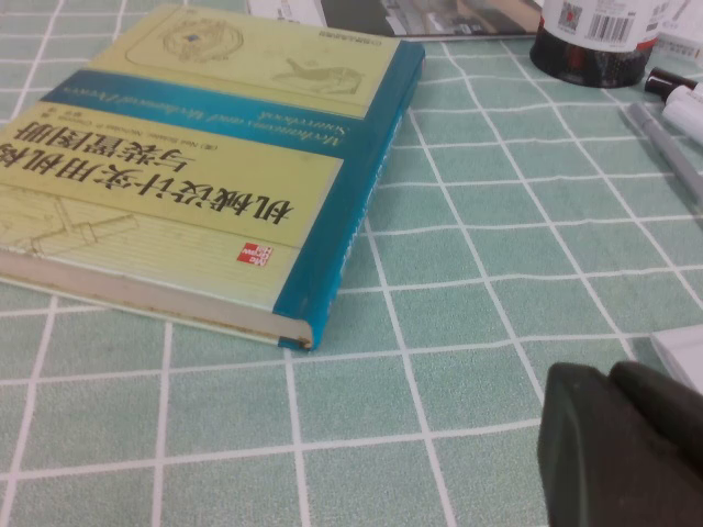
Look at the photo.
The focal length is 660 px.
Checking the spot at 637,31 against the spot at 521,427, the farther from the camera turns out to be the spot at 637,31.
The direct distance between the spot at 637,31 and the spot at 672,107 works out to 59 mm.
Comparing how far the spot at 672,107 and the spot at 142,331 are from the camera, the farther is the spot at 672,107.
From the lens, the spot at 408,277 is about 309 mm away.
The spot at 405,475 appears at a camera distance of 231 mm.
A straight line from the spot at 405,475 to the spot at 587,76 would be 336 mm long.
